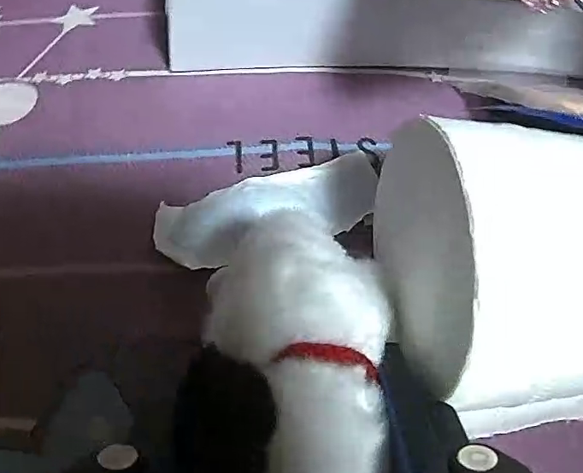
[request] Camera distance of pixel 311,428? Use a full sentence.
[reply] From the viewpoint of this photo, pixel 311,428 is 9.2 cm away.
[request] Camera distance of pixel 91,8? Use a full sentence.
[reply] From the viewpoint of this photo, pixel 91,8 is 21.3 cm away.
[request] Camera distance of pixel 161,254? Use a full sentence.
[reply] From the viewpoint of this photo, pixel 161,254 is 15.0 cm away.
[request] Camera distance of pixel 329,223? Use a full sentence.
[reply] From the viewpoint of this photo, pixel 329,223 is 16.2 cm away.
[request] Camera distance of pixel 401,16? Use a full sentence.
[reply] From the viewpoint of this photo, pixel 401,16 is 18.8 cm away.
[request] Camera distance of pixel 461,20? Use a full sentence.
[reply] From the viewpoint of this photo, pixel 461,20 is 19.4 cm away.
